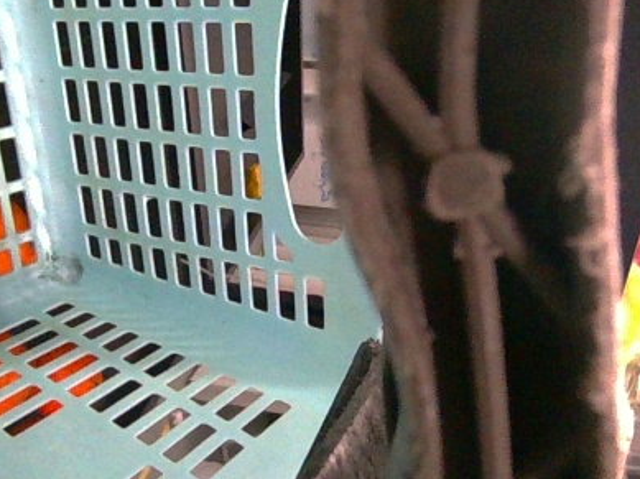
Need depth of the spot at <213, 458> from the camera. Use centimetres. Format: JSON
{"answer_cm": 26.6}

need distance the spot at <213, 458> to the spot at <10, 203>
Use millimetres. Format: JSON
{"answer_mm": 170}

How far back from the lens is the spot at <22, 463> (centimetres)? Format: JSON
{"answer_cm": 25.3}

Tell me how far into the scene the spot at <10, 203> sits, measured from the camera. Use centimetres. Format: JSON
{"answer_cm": 33.5}

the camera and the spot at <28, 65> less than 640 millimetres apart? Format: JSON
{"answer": true}

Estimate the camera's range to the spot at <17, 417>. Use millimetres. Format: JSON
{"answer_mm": 298}

